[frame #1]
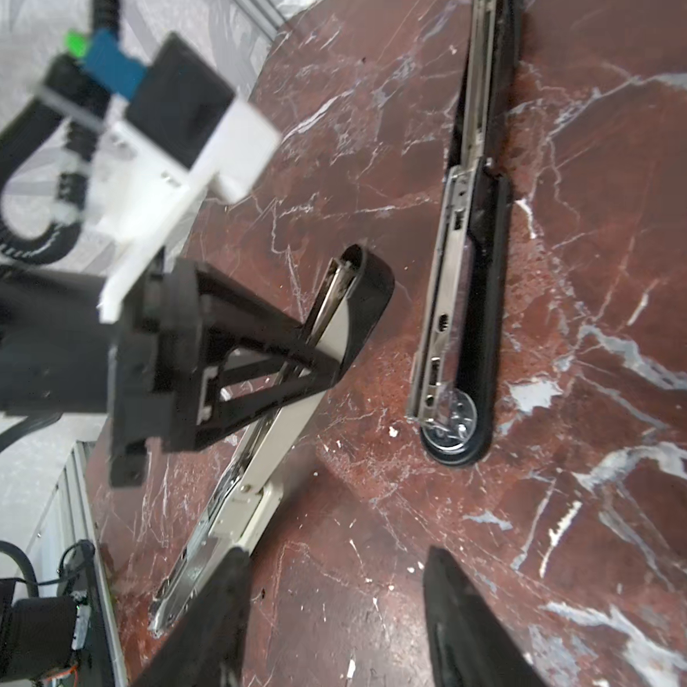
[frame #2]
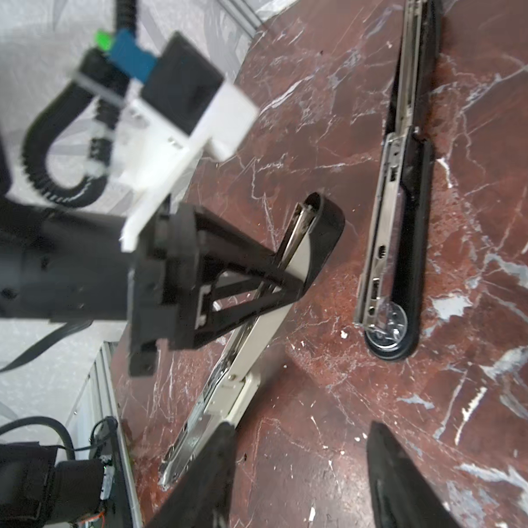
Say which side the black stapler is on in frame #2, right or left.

right

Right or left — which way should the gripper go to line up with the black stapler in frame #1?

right

